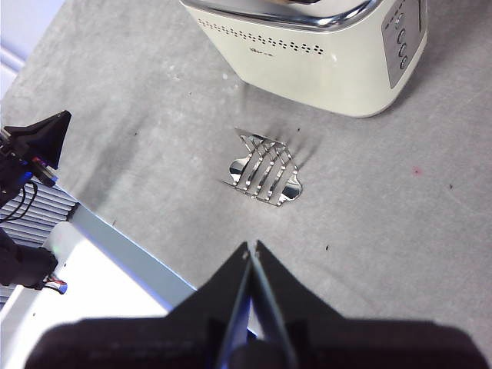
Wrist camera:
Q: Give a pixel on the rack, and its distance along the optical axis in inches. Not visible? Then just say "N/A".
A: x=265, y=164, 18.9 inches
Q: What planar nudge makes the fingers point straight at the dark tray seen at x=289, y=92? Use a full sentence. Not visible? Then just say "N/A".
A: N/A
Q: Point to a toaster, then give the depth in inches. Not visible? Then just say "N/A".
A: x=323, y=54, 12.8 inches
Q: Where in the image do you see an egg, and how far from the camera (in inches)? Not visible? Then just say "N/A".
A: N/A
